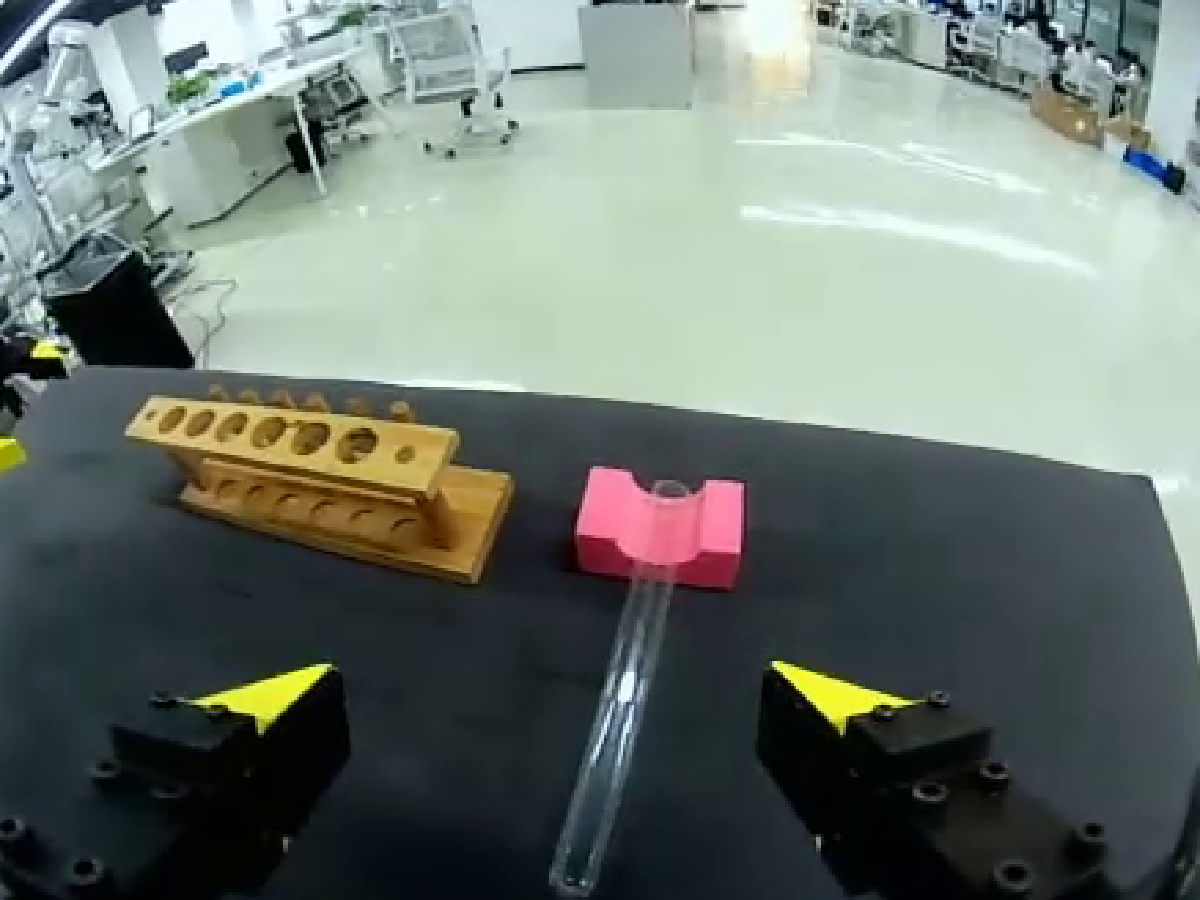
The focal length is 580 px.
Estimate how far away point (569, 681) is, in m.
0.26
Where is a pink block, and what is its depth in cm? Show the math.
Position in the image: (701, 544)
Endpoints: (578, 519), (741, 537)
Apparent size = sqrt((741 - 578)^2 + (537 - 519)^2) = 164 px
Physical size: about 7.8 cm
Distance = focal length * physical size / apparent size = 580 * 7.8 / 164 = 27.6 cm
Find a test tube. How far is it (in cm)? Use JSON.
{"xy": [591, 813], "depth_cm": 22.2}
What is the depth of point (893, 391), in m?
1.50
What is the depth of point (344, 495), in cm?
33.5
